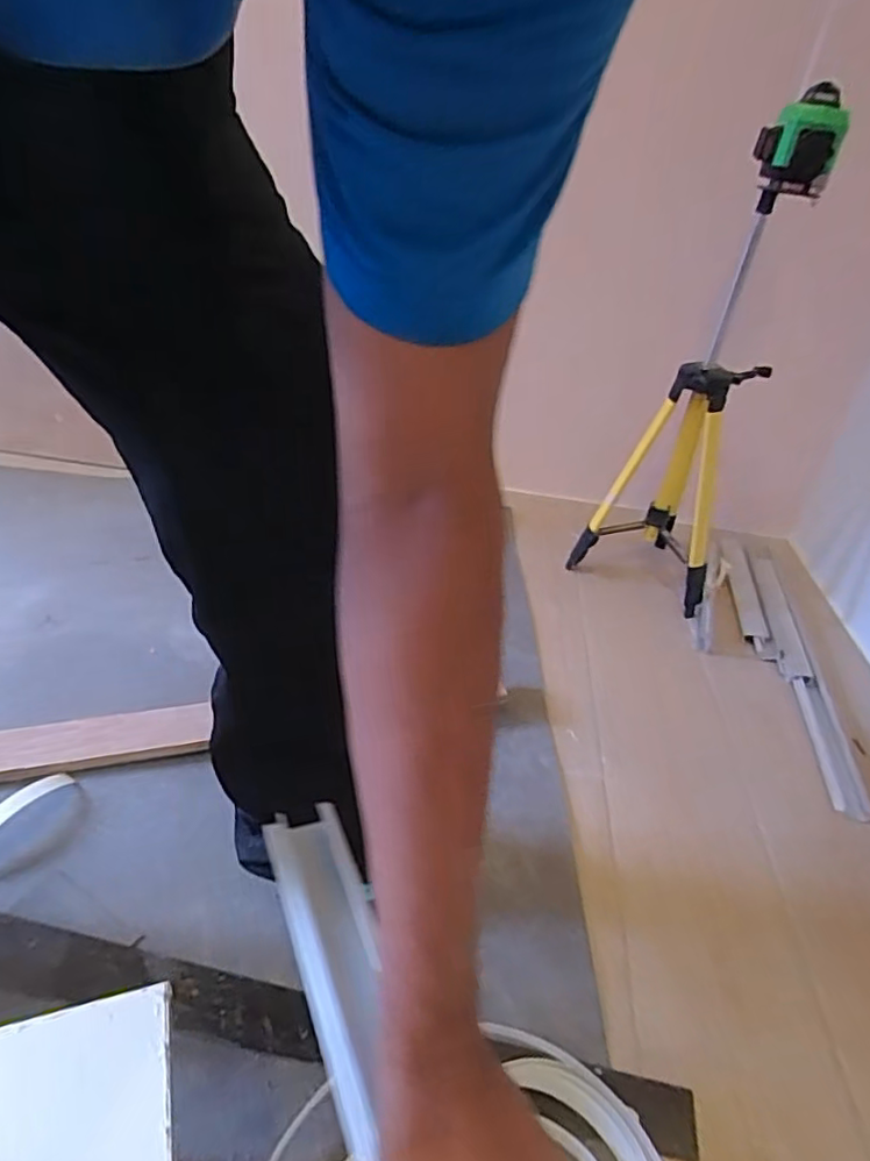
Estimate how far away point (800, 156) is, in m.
0.897
